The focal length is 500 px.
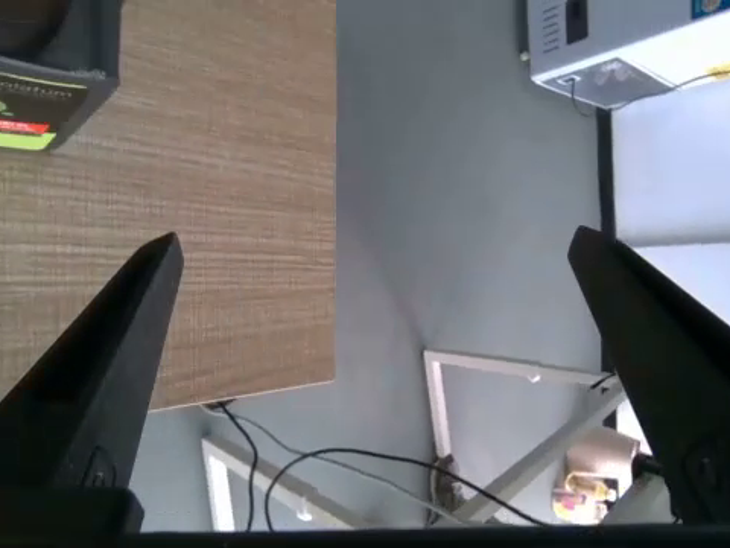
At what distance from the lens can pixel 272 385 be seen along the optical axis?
0.917 feet

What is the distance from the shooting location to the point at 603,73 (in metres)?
1.809

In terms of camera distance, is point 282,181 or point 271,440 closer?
point 282,181

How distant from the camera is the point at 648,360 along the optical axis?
0.095 m

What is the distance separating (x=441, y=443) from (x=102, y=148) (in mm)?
1427

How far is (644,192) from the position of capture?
2.210 metres

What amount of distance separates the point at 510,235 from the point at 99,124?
1692 millimetres

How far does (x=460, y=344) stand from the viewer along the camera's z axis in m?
1.574

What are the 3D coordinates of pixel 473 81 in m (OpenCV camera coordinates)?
(0.359, -0.640, 1.659)

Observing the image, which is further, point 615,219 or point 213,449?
point 615,219

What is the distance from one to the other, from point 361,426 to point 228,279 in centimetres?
110.0

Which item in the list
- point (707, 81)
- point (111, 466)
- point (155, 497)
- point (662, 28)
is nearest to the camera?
point (111, 466)

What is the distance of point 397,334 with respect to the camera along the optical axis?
4.548 ft

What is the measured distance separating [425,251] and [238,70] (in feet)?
4.051

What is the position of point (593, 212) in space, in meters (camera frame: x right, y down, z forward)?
(1.022, -0.277, 2.272)

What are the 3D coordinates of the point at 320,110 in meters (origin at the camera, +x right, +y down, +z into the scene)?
(-0.028, -0.101, 0.303)

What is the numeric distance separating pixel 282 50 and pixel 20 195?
163mm

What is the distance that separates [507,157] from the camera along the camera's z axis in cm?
178.2

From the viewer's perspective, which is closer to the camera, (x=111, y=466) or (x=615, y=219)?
(x=111, y=466)

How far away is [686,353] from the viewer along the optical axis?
0.282 feet

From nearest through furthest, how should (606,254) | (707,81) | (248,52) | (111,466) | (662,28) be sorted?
(111,466) → (606,254) → (248,52) → (662,28) → (707,81)

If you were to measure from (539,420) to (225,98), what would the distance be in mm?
1902

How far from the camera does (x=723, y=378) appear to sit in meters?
0.079
